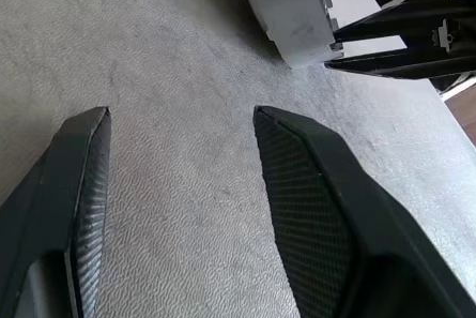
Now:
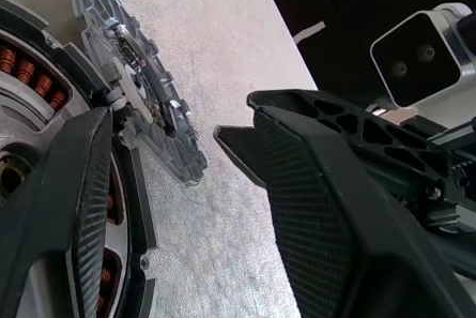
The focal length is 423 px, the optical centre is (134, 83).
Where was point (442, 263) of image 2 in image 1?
on the gripper
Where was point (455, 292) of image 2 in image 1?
on the gripper
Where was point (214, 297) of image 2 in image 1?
hidden
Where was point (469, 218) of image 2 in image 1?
out of view
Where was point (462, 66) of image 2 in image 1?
out of view
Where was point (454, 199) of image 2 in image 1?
out of view
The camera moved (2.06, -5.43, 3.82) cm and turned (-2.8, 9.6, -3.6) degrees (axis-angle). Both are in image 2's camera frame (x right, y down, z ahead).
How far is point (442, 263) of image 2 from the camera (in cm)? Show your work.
Same point in image 1: it moves with the camera, so can't triangulate
Depth ≈ 5.8 cm
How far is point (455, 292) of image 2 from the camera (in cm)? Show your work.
Same point in image 1: it moves with the camera, so can't triangulate
Depth ≈ 5.5 cm
